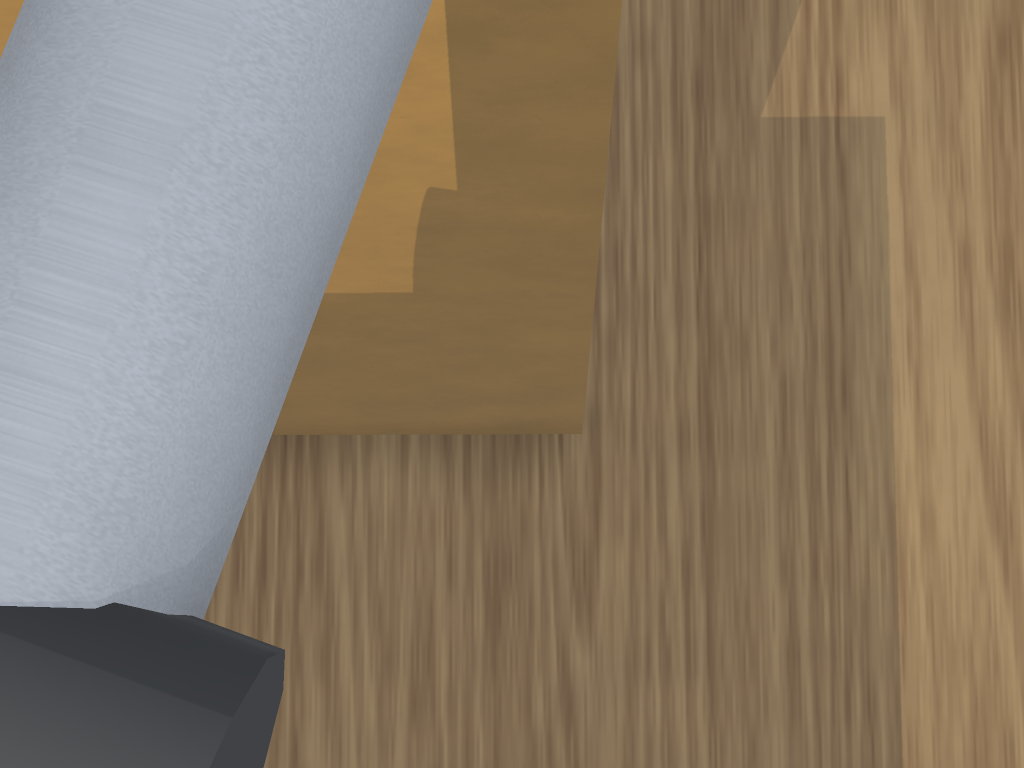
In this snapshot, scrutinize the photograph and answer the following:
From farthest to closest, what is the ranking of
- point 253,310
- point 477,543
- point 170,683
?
point 477,543 → point 253,310 → point 170,683

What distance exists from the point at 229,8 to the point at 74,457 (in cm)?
8.0

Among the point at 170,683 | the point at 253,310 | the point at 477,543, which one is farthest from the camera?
the point at 477,543

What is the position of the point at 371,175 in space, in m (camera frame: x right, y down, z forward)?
(-0.065, -0.097, 1.666)

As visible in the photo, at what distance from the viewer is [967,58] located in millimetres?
2288

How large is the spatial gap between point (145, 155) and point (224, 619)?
5.402 ft

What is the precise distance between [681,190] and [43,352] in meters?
1.719

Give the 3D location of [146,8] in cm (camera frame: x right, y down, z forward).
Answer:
(-6.0, -6.1, 58.5)

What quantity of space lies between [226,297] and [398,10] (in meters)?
0.064

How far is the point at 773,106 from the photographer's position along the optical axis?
228.1cm

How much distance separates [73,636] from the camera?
0.548m

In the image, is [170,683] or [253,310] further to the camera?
[253,310]

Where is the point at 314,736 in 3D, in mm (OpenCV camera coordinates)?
(-121, 216, 2192)

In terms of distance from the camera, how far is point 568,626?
2207 millimetres

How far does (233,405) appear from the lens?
22.77 inches

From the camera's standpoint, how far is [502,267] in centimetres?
183.2

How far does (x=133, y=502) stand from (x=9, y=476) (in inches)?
0.79

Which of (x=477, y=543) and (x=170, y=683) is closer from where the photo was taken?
(x=170, y=683)

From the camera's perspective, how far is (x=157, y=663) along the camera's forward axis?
548 millimetres

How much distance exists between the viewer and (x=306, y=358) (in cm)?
203.0

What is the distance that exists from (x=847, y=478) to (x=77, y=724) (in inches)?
67.48

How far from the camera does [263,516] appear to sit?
2222 millimetres

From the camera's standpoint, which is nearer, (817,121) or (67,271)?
(67,271)
